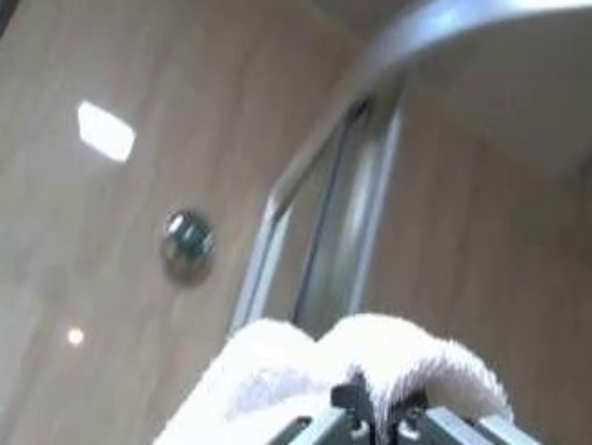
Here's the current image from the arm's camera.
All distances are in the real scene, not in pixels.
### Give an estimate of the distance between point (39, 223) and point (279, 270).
Approx. 405 millimeters

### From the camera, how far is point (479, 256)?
Approx. 1251 millimeters

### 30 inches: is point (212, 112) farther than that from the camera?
Yes

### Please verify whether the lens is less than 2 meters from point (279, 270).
Yes

